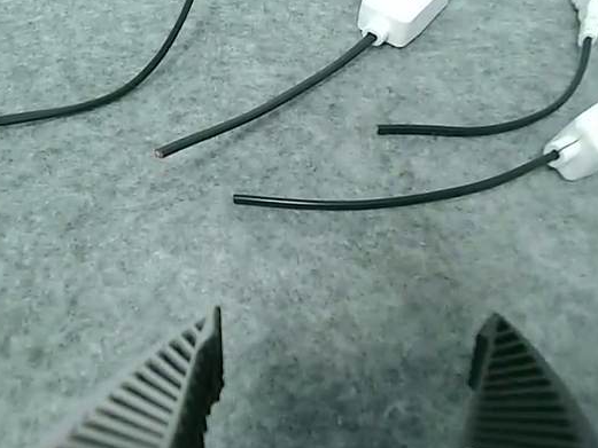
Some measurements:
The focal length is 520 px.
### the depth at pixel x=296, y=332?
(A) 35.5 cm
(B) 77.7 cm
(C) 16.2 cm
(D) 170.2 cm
(C)

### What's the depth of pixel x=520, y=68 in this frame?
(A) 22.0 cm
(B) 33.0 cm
(A)

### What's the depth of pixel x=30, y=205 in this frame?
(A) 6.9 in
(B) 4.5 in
(A)

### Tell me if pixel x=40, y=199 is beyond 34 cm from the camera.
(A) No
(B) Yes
(A)

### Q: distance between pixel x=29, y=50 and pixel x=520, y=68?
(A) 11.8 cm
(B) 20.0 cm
(B)

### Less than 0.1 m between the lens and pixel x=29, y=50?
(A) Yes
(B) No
(B)

